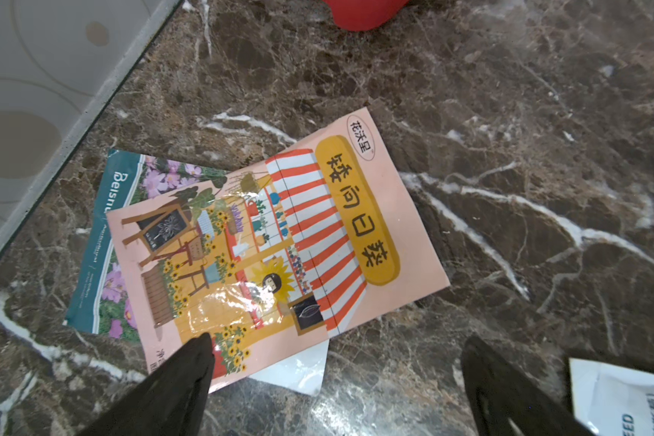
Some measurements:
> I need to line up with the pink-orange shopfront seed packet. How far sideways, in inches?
1.5 inches to the left
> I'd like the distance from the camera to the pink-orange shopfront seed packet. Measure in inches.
5.9 inches
